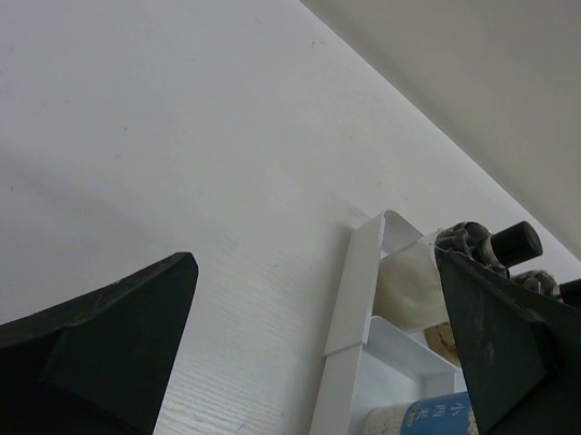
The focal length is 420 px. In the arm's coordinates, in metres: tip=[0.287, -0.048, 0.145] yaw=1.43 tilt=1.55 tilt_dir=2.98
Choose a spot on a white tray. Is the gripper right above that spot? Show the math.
White tray: at (377, 367)
Where the gripper would land: (165, 359)
Error right in the image ≈ 0.160 m
Error up in the image ≈ 0.027 m
Image right, in the arm's axes = (cos(yaw), sin(yaw)) = (cos(1.43), sin(1.43)) = (0.140, 0.990)
Image up, in the arm's axes = (-sin(yaw), cos(yaw)) = (-0.990, 0.140)
Move = error right × image right + error up × image up = 0.160 × (0.140, 0.990) + 0.027 × (-0.990, 0.140) = (-0.004, 0.162) m
Target = tip + move = (0.287, -0.048) + (-0.004, 0.162) = (0.283, 0.114) m
Distance to move = √((-0.004)² + 0.162²) = 0.162 m
Lined up (within 0.02 m)? 0.162 ≥ 0.02, so no
